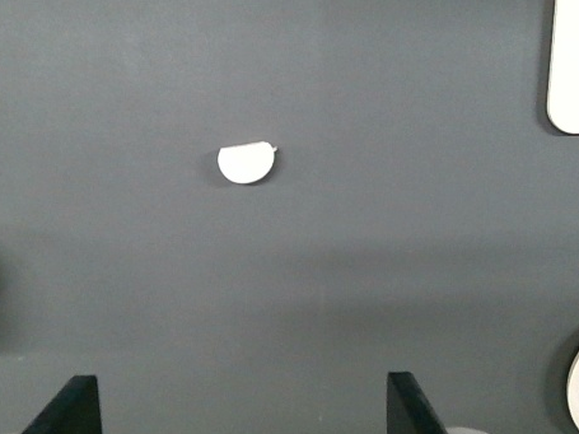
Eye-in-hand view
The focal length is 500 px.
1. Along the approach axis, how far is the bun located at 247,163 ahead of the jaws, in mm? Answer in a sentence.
Looking down the gripper's axis, the fingertips are behind the bun located at 247,163 by 396 millimeters.
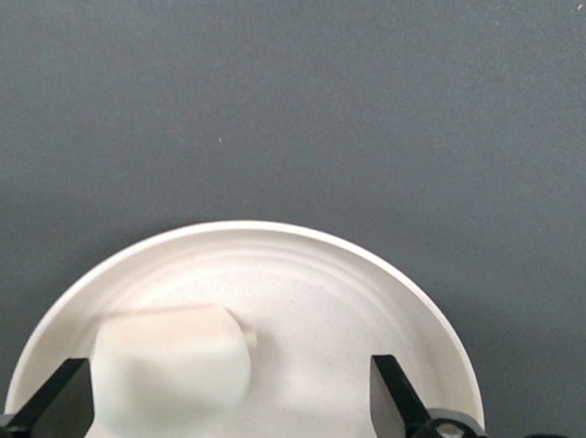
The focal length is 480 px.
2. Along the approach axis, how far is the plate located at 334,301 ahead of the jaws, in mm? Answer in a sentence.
Looking down the gripper's axis, the fingertips are behind the plate located at 334,301 by 46 millimeters.
